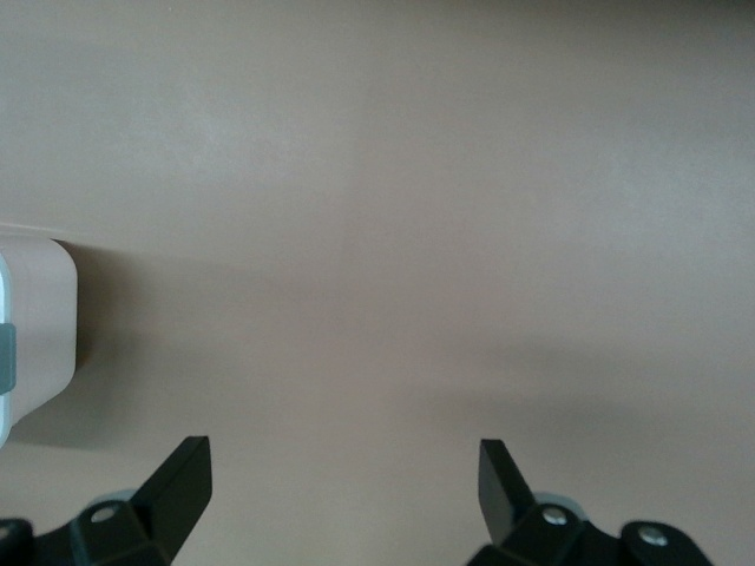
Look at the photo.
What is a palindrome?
A palindrome is a word or phrase that reads the same forwards and backwards.

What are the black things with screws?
They are the two fingers of a gripper.

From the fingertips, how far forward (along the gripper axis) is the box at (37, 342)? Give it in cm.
29.4 centimetres

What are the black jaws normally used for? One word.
Gripping

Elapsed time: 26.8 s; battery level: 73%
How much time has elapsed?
26.8 s

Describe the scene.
A plain, greyish-beige surface fills most of the view. A white object with rounded corners and light blue trim is partly visible at the left edge, casting a soft shadow. Two black gripper fingers reach in from the bottom.

